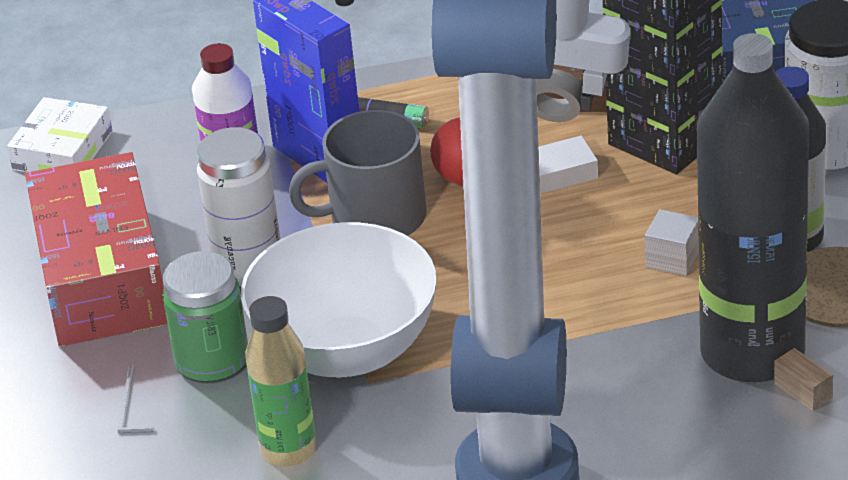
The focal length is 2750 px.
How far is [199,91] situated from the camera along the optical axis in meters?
2.498

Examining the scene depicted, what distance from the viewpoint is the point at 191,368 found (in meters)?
2.313

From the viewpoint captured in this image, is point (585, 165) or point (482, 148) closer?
point (482, 148)

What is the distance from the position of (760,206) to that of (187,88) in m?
1.851

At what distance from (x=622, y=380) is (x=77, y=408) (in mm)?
458

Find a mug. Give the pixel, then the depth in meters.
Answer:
(369, 172), 2.400 meters

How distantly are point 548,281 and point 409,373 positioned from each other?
0.163 m

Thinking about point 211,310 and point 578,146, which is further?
point 578,146

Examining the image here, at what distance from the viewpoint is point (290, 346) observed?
217.3 cm

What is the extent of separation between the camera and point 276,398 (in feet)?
7.189

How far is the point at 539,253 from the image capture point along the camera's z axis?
2055 millimetres

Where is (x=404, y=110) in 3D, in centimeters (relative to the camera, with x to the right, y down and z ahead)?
(-1.8, -12.1, 257.0)

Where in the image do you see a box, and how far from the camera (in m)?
(96,249), 2.366 m

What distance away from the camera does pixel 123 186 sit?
243.2 cm

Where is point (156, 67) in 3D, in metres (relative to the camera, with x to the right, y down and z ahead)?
(-0.384, -0.248, 3.944)

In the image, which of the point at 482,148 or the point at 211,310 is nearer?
the point at 482,148

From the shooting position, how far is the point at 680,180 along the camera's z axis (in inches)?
98.00

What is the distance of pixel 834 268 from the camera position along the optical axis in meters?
2.372

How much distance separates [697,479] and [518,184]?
13.02 inches
